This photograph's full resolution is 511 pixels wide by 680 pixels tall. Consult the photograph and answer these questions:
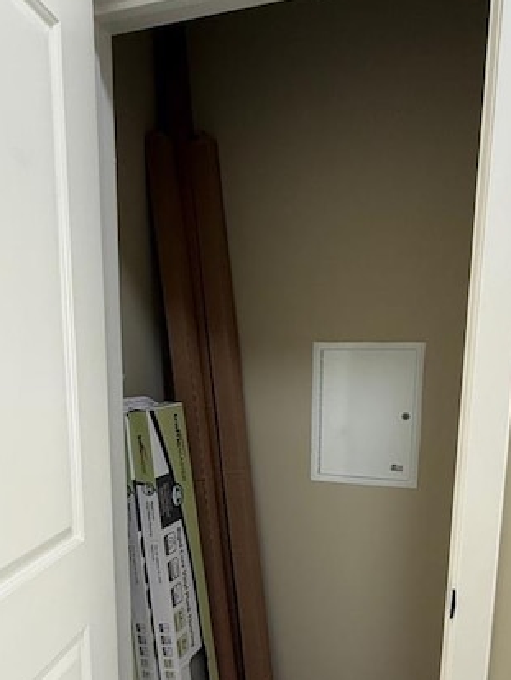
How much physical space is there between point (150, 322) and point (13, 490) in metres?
1.00

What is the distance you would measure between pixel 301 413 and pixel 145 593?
74 cm

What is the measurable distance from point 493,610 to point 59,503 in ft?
2.64

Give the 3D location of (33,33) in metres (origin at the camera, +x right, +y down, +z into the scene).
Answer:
(-0.34, -0.46, 1.03)

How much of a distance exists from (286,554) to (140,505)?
633mm

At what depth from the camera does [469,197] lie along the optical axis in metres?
1.73

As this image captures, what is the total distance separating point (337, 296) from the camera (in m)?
1.85

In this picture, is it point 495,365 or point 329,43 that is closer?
point 495,365

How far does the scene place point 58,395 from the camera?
1012 millimetres

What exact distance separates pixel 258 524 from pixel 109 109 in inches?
50.5

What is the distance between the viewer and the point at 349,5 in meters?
1.86

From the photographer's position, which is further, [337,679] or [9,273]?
[337,679]

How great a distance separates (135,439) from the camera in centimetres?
149

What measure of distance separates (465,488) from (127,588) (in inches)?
34.3

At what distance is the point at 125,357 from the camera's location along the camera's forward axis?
1676 mm

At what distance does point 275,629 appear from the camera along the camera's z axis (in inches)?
74.3

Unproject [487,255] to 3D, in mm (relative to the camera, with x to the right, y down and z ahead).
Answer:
(381, -126, 1006)

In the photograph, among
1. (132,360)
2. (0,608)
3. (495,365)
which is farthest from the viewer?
(132,360)

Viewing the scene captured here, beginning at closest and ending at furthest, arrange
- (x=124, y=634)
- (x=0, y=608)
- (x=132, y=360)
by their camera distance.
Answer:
(x=0, y=608) < (x=124, y=634) < (x=132, y=360)

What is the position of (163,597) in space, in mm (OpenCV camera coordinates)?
(-251, 703, 1479)

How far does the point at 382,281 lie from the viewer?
1.80m

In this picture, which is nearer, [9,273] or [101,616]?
[9,273]

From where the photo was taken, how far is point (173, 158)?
184 cm
